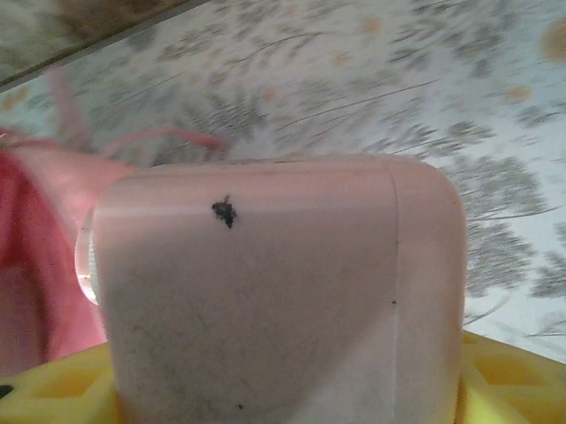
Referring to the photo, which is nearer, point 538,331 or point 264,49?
point 538,331

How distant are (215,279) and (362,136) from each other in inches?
10.82

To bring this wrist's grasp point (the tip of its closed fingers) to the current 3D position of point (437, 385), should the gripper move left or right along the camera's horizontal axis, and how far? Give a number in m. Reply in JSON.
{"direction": "right", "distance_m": 0.025}

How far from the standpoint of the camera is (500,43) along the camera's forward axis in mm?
274

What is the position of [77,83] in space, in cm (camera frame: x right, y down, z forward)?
(-30.6, -18.9, 50.2)

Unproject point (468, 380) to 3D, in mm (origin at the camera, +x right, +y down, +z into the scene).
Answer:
(33, 31, 62)

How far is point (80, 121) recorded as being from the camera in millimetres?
483

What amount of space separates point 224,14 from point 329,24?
13.9 cm

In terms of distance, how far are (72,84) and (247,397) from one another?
587 millimetres

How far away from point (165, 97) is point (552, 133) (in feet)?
1.280

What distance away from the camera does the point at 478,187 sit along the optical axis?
26.3 cm

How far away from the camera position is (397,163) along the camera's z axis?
62mm

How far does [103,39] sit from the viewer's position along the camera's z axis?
510mm

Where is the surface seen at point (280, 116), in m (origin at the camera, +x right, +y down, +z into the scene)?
(-0.005, -0.096, 0.347)

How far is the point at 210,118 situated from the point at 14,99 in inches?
16.40

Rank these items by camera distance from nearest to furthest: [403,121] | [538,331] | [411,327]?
[411,327]
[538,331]
[403,121]

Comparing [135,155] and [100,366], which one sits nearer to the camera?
[100,366]

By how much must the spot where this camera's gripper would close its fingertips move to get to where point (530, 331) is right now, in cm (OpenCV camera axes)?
(16.7, 4.7, 14.2)

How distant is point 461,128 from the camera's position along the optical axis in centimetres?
27.5

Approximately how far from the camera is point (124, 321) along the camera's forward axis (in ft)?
0.194

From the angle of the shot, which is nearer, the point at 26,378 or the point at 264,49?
the point at 26,378

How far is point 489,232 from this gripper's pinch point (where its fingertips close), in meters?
0.222

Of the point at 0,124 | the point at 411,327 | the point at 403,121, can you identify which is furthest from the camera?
the point at 0,124

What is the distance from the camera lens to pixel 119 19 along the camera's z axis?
0.489 m

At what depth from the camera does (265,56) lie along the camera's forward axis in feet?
1.207

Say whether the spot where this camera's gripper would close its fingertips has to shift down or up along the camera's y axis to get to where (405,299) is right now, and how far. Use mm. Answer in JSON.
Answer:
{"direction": "up", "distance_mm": 21}

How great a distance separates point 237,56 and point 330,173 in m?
0.370
